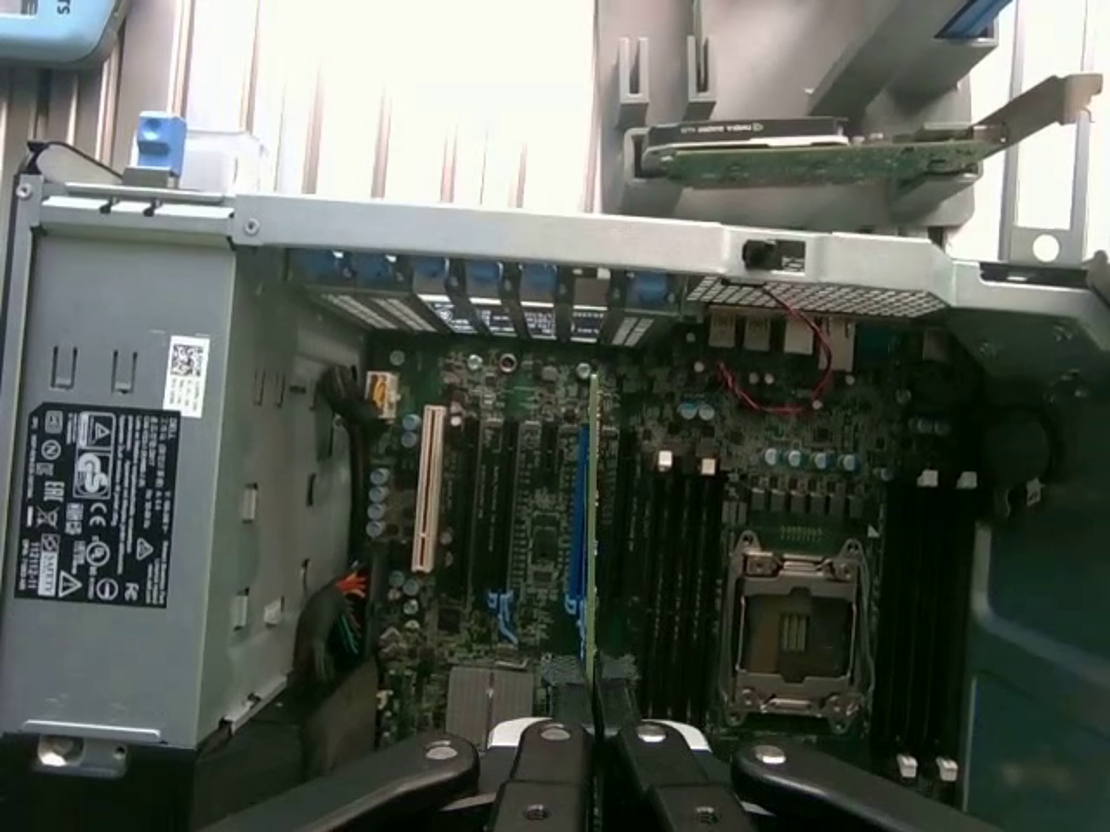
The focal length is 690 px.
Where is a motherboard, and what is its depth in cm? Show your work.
Pixel: (734, 460)
Edges: (366, 529), (887, 529)
Size in the image = 887 − 366 = 521 px
Actual size ≈ 27.5 cm
Depth = focal length × actual size / size in the image = 690 × 27.5 / 521 = 36.4 cm
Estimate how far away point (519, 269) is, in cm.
24.4
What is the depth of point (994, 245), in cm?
38.5
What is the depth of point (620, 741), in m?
0.100
